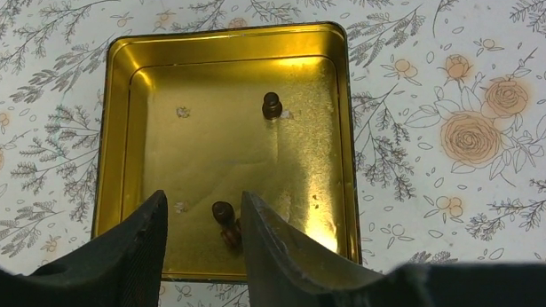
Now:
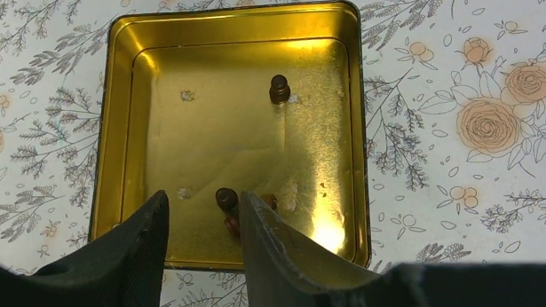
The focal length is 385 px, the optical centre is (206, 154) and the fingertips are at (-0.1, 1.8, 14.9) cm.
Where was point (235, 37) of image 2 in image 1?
[229, 56]
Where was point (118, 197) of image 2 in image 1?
[117, 211]
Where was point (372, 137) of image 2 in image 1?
[361, 150]
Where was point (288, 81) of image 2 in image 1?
[280, 97]
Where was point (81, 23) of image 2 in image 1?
[79, 42]
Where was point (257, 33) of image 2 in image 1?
[250, 52]
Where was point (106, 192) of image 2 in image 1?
[106, 207]
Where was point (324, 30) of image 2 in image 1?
[313, 49]
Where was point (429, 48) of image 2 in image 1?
[413, 64]
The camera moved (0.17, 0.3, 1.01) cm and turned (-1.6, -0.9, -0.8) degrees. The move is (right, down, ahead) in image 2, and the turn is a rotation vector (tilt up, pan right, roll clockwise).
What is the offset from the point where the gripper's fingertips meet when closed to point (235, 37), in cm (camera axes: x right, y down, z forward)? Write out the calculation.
Match in image 1: (229, 56)
Lens distortion: small
Corrected for the turn = (229, 56) rotated by (1.6, 0.9, 0.8) degrees = (237, 45)
Shift in y = 45 - 37 = 8 px, too small to triangulate
Estimated depth: about 29.1 cm
Right of the camera = (x - centre x) * depth / focal length = (235 - 206) * 29.1 / 385 = 2.2 cm
Down from the camera = (y - centre y) * depth / focal length = (37 - 154) * 29.1 / 385 = -8.8 cm
Offset = (right, down, depth) - fingertips = (2.2, -8.8, 29.1) - (-0.1, 1.8, 14.9) = (2.3, -10.6, 14.2) cm
Would closing now pinch that exact spot? no
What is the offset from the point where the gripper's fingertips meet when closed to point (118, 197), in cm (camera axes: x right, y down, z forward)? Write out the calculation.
Match in image 1: (117, 211)
Lens distortion: small
Corrected for the turn = (117, 211) rotated by (1.6, 0.9, 0.8) degrees = (123, 199)
Shift in x = 123 - 118 = 5 px, too small to triangulate
Estimated depth: about 26.8 cm
Right of the camera = (x - centre x) * depth / focal length = (118 - 206) * 26.8 / 385 = -6.1 cm
Down from the camera = (y - centre y) * depth / focal length = (197 - 154) * 26.8 / 385 = 3.0 cm
Offset = (right, down, depth) - fingertips = (-6.1, 3.0, 26.8) - (-0.1, 1.8, 14.9) = (-6.0, 1.2, 11.9) cm
Would closing now pinch that exact spot? no
